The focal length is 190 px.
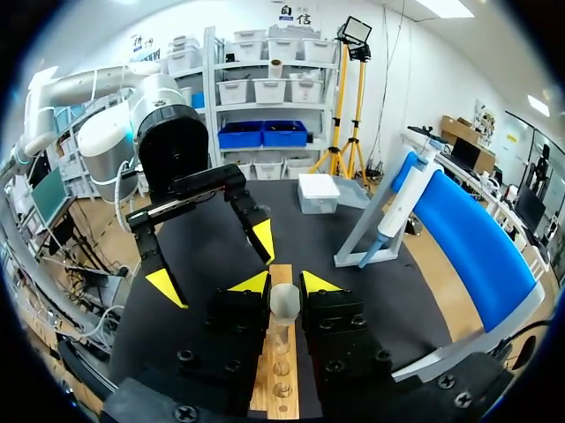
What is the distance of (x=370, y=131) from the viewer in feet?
7.137

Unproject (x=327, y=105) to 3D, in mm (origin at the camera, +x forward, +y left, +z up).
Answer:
(1548, -392, 952)

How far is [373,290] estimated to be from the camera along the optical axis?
0.328 meters

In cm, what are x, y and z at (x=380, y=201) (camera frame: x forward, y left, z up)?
(28.3, -15.6, 0.8)

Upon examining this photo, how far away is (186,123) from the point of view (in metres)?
0.124

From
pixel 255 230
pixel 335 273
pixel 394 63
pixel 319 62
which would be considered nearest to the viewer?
pixel 255 230

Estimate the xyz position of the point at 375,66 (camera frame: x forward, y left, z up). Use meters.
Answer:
(1.644, -1.118, 1.751)

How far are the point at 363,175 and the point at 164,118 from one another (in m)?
2.326

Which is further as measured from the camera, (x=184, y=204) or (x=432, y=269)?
(x=432, y=269)

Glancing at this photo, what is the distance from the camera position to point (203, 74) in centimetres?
125.2

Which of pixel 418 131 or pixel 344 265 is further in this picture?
pixel 418 131

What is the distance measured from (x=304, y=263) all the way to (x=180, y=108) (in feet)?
1.196

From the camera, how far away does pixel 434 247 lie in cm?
136.5

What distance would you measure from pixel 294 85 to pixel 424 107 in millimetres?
2120

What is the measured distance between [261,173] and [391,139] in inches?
75.34

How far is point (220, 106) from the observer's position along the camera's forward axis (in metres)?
1.468

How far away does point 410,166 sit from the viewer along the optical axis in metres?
0.231

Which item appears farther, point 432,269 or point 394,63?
point 394,63

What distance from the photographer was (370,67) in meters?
1.661

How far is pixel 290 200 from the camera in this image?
58.6 cm

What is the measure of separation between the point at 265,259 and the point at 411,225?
1.910m

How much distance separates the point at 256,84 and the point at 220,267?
1.495 meters

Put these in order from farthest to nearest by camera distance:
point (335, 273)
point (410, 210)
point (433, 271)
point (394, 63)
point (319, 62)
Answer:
point (394, 63) > point (319, 62) > point (433, 271) > point (335, 273) > point (410, 210)
